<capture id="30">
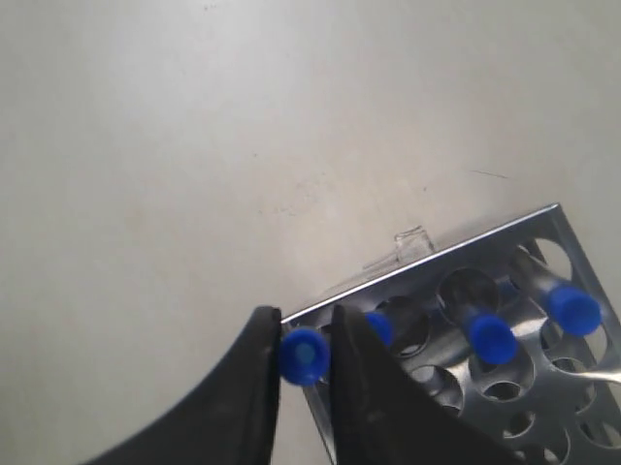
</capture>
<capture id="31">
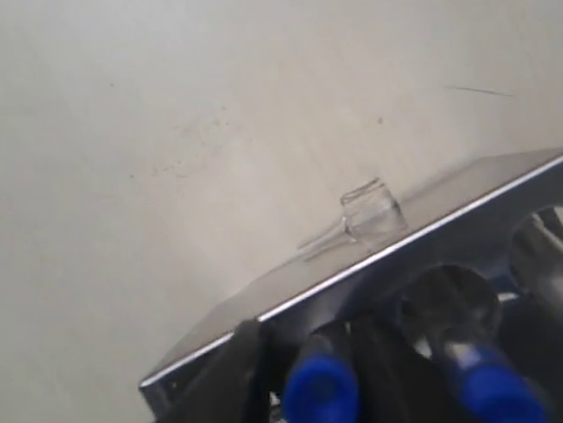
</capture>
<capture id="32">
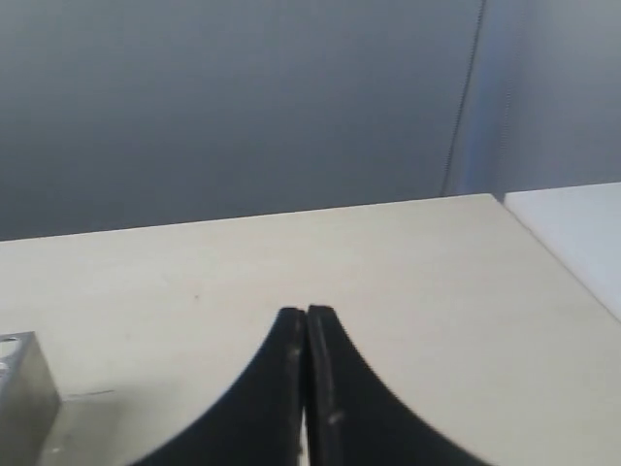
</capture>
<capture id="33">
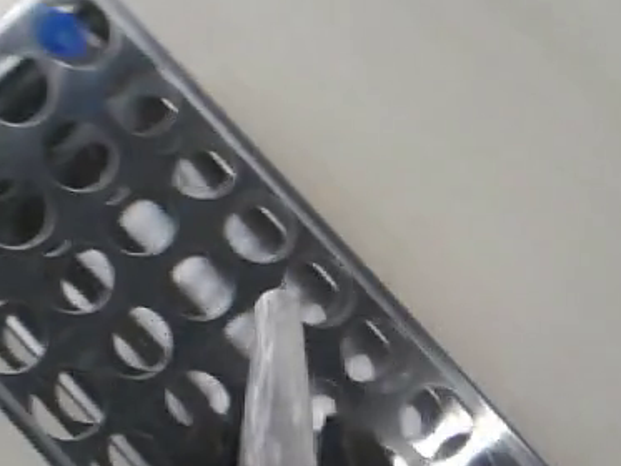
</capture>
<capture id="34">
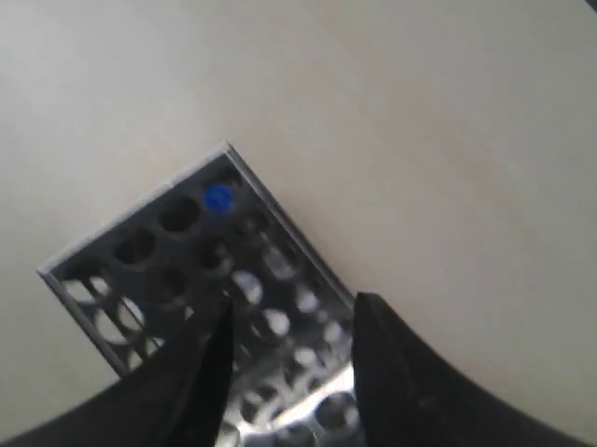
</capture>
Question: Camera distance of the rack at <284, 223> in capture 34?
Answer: Approx. 23.7cm

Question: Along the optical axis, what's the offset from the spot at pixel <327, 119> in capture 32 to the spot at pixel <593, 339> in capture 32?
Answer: Approx. -37.3cm

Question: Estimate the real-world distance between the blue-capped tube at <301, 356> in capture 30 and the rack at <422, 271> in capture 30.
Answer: Approx. 7.7cm

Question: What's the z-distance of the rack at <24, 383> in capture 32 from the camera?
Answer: Approx. 35.9cm

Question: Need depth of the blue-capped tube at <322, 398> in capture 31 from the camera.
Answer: Approx. 9.7cm

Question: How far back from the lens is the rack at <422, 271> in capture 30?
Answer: Approx. 17.5cm

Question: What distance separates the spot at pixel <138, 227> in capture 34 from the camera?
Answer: Approx. 23.0cm

